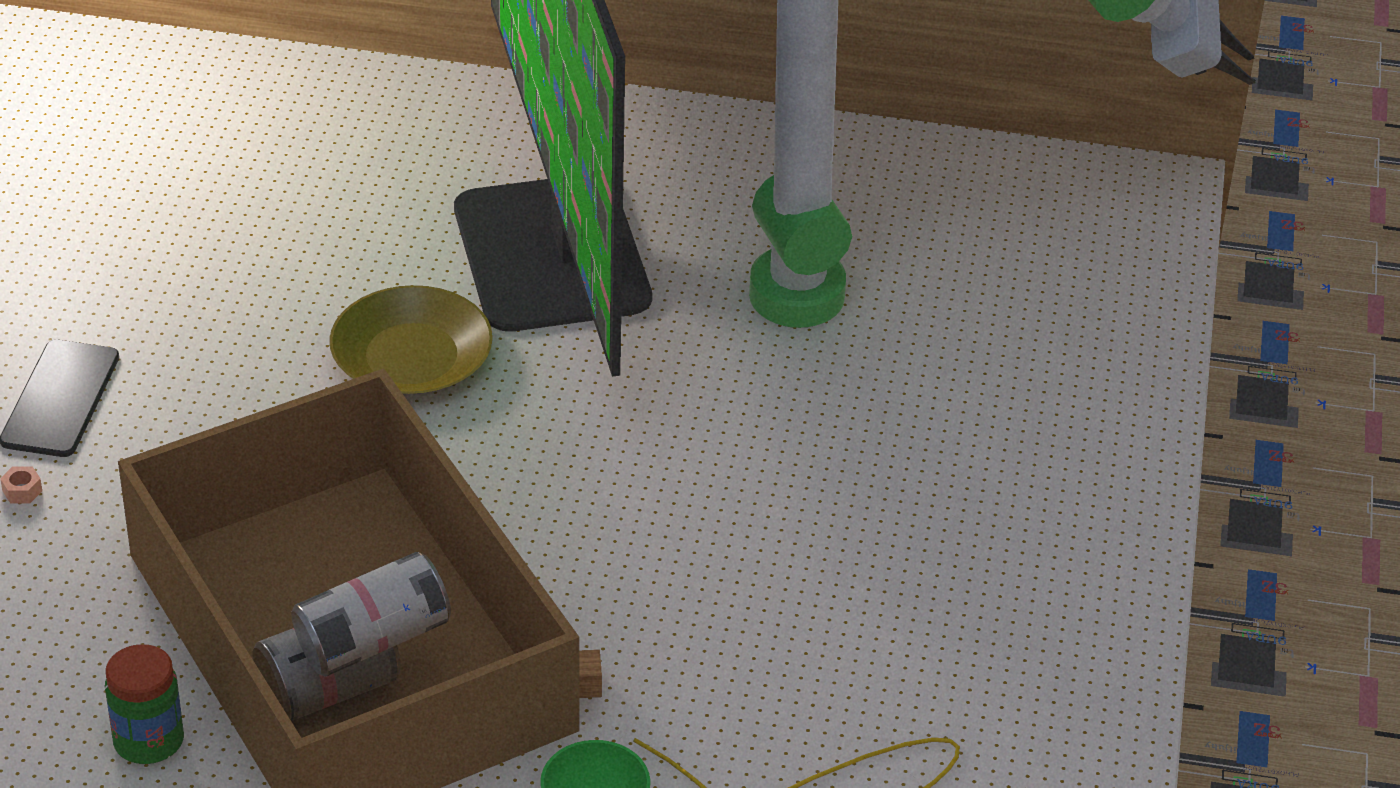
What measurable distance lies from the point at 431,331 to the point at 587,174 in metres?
0.299

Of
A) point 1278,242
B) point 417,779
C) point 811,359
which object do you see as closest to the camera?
point 417,779

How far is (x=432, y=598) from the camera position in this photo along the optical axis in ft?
8.688

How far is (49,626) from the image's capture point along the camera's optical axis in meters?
2.790

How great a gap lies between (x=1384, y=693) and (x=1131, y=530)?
118.5 centimetres

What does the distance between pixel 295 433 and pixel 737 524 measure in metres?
0.415

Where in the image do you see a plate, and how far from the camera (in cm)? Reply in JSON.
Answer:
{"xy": [412, 337], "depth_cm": 308.0}

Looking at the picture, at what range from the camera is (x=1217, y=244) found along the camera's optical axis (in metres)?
3.227

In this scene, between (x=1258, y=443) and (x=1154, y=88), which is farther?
(x=1258, y=443)

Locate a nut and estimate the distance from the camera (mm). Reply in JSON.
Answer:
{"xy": [18, 478], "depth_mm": 2915}

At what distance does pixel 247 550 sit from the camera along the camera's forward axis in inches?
112.66

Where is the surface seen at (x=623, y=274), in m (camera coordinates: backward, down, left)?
(-3.149, -0.120, 0.077)

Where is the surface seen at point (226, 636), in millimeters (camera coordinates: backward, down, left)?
(-2625, 203, 396)

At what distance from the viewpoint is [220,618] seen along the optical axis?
2640 mm

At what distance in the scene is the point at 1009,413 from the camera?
3.030 m

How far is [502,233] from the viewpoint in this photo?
10.469ft

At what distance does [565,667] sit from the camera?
2652 mm

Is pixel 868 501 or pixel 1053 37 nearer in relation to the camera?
pixel 868 501

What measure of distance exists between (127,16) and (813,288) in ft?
2.881
